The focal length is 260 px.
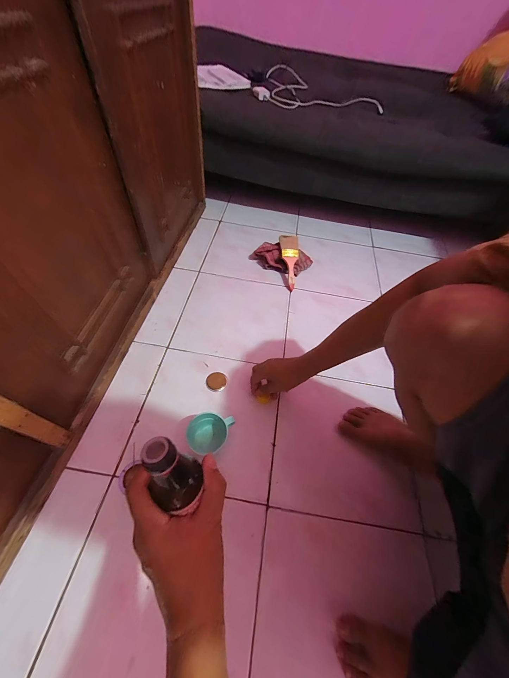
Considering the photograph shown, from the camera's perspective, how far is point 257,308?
762 millimetres

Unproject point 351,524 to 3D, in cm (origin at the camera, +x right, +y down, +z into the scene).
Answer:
(18.3, 35.2, 48.5)

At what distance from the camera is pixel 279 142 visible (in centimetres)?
90.6

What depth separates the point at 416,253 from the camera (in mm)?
998

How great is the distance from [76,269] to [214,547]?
52.5cm

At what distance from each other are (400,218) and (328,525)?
106.1cm

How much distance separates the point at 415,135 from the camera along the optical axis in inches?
36.92

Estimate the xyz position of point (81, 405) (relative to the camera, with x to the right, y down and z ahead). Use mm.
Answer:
(-352, 136, 523)

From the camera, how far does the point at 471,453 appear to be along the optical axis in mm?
268

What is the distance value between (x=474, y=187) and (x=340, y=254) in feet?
1.560

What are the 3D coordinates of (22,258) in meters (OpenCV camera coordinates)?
(-0.320, -0.111, 0.354)

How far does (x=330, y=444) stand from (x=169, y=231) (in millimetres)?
732

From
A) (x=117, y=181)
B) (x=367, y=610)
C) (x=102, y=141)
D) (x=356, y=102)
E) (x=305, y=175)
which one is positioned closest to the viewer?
(x=367, y=610)

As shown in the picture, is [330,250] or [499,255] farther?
[330,250]

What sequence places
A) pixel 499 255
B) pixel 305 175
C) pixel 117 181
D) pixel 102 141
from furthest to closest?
pixel 305 175 → pixel 117 181 → pixel 102 141 → pixel 499 255

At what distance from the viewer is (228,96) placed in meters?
0.941

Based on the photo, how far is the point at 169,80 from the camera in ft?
2.109

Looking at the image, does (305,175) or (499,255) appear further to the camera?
(305,175)

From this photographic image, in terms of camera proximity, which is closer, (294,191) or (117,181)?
(117,181)

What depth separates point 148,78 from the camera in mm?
556

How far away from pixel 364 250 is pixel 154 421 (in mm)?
928

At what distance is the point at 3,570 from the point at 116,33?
872mm

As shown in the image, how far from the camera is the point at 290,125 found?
3.056 feet
